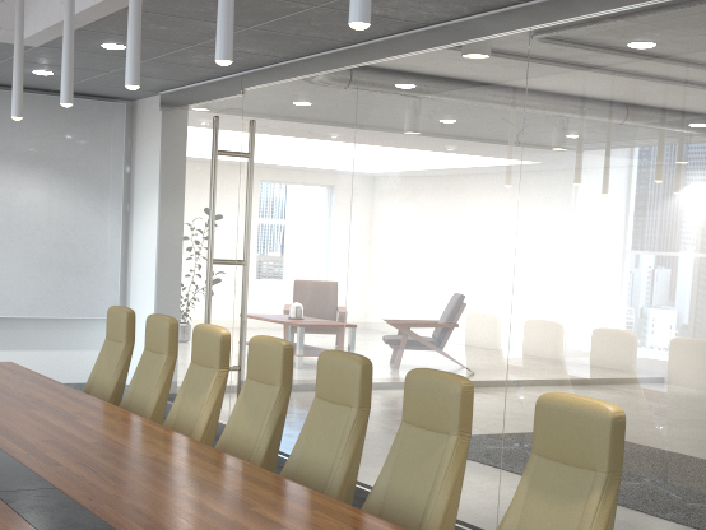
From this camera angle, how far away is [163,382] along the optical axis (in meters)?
7.50

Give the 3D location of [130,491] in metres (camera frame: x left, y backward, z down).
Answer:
(0.91, -4.52, 0.92)

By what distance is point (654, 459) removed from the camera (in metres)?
6.22

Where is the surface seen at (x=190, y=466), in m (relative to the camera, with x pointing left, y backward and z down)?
(0.74, -5.08, 0.92)

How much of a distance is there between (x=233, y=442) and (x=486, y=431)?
1884 mm

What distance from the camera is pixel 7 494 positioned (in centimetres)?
432

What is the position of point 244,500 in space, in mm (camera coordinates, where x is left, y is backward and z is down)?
(438, -4482, 946)

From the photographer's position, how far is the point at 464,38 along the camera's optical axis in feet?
25.5

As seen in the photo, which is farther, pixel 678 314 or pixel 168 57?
pixel 168 57

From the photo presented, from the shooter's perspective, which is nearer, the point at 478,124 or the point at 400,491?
the point at 400,491

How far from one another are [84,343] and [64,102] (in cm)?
723

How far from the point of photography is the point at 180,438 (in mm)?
5788

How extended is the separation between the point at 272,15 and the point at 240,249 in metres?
3.11

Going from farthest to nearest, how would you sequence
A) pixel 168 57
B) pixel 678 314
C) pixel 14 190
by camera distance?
pixel 14 190 > pixel 168 57 > pixel 678 314

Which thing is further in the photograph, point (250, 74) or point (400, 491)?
point (250, 74)

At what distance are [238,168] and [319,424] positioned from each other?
5.33 metres

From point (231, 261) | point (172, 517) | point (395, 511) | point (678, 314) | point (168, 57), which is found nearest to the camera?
point (172, 517)

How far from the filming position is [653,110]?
6.37 metres

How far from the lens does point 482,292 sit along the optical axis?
7.54 metres

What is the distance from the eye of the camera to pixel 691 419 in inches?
237

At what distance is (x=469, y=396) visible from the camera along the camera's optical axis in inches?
191

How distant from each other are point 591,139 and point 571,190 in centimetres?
32

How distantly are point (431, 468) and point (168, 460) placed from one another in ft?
4.07
